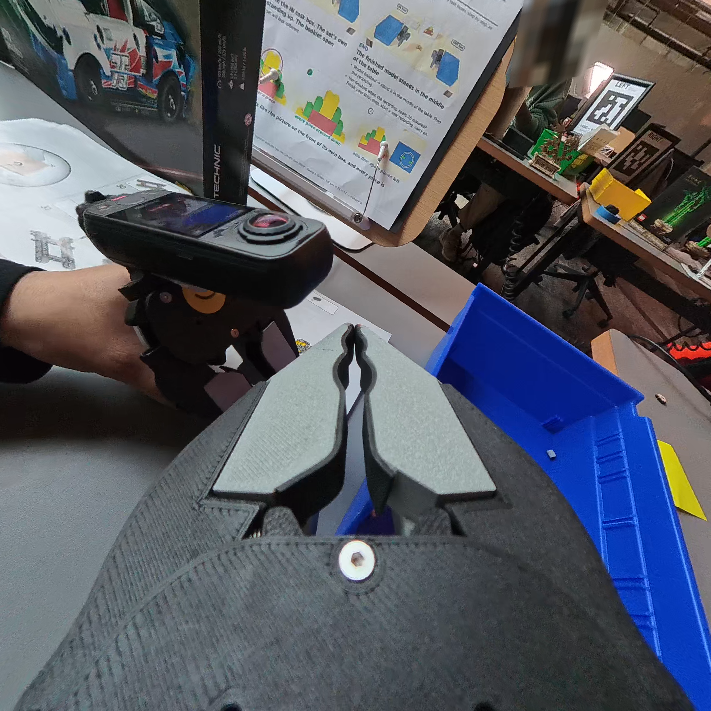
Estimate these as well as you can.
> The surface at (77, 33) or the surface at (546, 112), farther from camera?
surface at (546, 112)
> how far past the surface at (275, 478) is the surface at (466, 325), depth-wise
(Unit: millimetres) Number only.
295
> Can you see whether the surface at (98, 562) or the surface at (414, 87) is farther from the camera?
surface at (414, 87)
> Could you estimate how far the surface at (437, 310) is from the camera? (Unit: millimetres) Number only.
456
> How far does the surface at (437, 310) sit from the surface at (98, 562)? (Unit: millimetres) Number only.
437
